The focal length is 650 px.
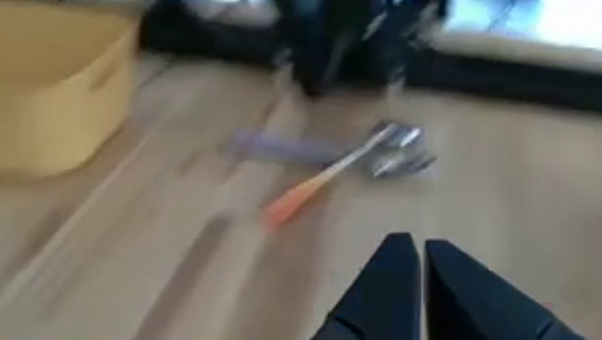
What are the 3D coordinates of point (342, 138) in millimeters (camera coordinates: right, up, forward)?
(36, 27, 537)

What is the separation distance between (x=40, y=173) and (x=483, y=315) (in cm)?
45.4

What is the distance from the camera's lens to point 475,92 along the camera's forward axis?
600 millimetres

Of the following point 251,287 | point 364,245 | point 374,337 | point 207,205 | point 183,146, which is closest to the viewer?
point 374,337

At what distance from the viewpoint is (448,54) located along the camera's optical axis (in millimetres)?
650

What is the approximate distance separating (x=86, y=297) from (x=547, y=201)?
0.322 meters

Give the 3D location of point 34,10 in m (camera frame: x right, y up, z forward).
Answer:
(-0.217, 0.132, 0.553)

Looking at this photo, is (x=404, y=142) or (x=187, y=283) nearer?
(x=187, y=283)

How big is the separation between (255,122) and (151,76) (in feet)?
0.429

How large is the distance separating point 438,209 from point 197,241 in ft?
0.553

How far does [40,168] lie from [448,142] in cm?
31.4

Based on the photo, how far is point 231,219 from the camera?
17.70 inches

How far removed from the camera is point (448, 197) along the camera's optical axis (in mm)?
472

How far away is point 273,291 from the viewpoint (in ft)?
1.294

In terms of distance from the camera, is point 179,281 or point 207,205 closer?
point 179,281

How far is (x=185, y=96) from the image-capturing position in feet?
1.953

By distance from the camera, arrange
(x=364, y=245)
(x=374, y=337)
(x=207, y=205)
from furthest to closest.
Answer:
1. (x=207, y=205)
2. (x=364, y=245)
3. (x=374, y=337)

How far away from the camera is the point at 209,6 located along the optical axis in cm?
76.0

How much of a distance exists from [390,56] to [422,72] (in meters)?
0.038

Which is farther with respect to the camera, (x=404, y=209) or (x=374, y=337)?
(x=404, y=209)

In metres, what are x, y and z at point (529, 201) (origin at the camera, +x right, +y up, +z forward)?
(0.172, -0.024, 0.467)

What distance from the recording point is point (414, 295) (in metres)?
0.079

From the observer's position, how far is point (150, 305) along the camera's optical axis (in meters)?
0.385
